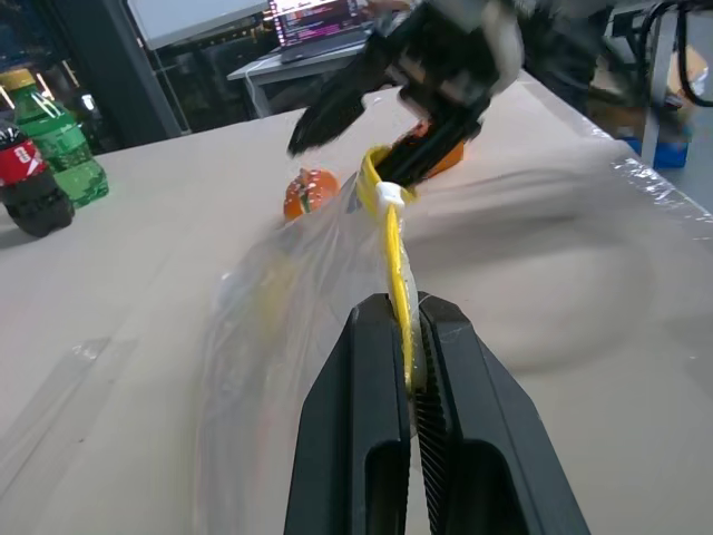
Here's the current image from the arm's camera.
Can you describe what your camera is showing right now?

My black gripper is holding the yellow edge of a clear plastic bag over a pale table, while another dark robotic gripper reaches in near some orange items, with two soda bottles off to the left.

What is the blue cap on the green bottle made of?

The cap on the green bottle is yellow rather than blue, and I can't tell for certain what it's made of.

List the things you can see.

I can see a clear plastic bag with a yellow edge, two dark grippers, a green bottle, a dark bottle with a red label, some orange items, a pale table and a laptop.

How far does the orange snacks seen at 310,193 lie from the point of view of this shot in mm? Answer in JSON.

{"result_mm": 322}

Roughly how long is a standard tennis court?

A standard tennis court is about 23.77 metres long, or 78 feet.

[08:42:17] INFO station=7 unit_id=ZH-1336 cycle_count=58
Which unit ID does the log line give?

The unit ID in the log line is ZH-1336.

